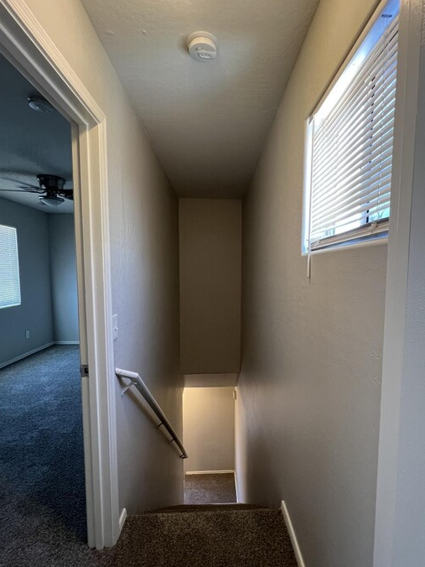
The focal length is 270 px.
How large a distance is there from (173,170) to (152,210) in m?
0.73

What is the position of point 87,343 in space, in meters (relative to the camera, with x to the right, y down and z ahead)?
(-0.56, 0.28, 1.26)

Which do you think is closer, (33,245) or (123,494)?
(123,494)

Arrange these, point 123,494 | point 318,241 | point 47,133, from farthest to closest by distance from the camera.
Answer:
point 47,133 > point 123,494 > point 318,241

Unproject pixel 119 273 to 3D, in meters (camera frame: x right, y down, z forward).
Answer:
(-0.50, -0.05, 1.52)

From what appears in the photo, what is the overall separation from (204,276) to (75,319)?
3.20 m

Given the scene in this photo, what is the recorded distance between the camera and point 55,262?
18.2 ft

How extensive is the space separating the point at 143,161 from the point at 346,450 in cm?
206

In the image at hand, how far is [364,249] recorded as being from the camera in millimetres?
687

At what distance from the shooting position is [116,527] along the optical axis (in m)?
1.33

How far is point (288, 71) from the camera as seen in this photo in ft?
4.44

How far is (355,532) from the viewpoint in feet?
2.25

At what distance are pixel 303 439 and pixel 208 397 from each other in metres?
4.65

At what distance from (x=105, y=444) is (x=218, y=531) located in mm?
793

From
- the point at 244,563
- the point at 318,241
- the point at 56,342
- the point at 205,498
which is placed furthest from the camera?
the point at 56,342

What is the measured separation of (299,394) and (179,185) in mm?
2804

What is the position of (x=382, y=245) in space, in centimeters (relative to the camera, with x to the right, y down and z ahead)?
(40, -9, 60)

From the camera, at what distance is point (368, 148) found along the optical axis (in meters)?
0.72

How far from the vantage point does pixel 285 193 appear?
1486mm

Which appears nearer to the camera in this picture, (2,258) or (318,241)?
(318,241)

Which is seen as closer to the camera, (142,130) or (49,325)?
(142,130)

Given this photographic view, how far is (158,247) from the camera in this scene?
2.55 metres

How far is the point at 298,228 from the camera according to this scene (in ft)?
4.12
